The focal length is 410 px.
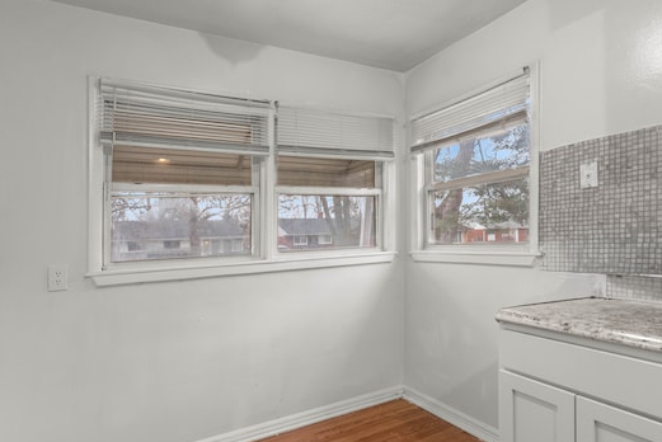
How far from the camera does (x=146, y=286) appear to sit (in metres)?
2.19

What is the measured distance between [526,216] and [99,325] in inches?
92.0

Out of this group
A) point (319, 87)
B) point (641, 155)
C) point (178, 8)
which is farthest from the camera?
point (319, 87)

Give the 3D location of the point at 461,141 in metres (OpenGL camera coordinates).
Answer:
(0.83, 0.50, -2.64)

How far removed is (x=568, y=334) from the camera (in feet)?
4.40

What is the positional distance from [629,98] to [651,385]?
1.22 meters

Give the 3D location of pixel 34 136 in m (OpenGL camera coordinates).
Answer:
(-1.43, 0.41, -1.95)

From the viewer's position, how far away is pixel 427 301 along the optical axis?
283 centimetres

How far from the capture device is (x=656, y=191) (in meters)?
1.68

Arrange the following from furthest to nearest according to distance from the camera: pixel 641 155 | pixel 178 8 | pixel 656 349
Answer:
pixel 178 8 > pixel 641 155 > pixel 656 349

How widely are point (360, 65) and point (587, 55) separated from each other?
1.42 metres

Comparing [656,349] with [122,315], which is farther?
[122,315]

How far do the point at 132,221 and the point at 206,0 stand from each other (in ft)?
3.98

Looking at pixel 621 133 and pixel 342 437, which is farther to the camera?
pixel 342 437

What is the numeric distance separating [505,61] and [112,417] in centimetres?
283

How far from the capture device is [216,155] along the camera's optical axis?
247cm

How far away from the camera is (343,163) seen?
294 cm

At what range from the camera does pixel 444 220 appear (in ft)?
9.38

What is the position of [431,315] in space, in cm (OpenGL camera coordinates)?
(68, -64, -280)

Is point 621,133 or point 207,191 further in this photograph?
point 207,191

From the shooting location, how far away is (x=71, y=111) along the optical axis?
2038 mm

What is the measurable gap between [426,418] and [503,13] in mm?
2472

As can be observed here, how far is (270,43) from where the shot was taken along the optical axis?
256 centimetres
